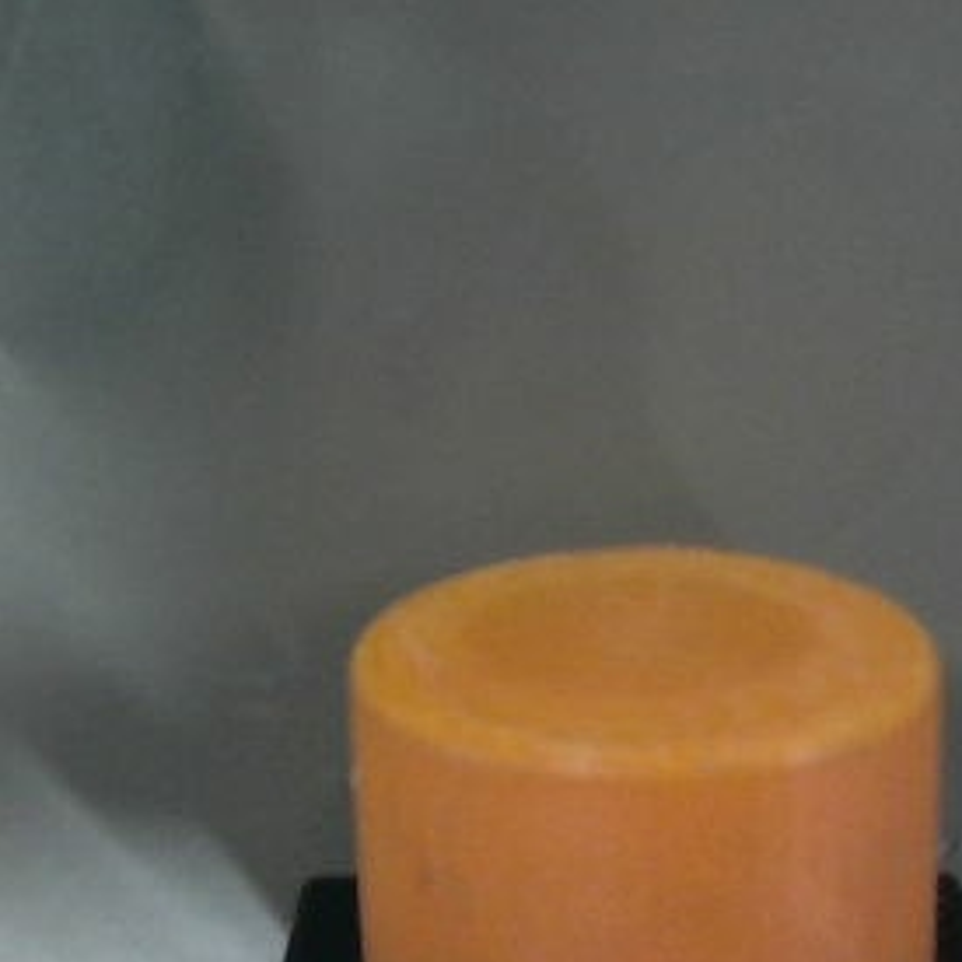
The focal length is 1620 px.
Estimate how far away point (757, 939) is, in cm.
11.8
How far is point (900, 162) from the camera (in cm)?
15.3
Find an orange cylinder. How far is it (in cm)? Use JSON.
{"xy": [648, 767], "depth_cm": 11.6}
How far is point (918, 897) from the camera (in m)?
0.128
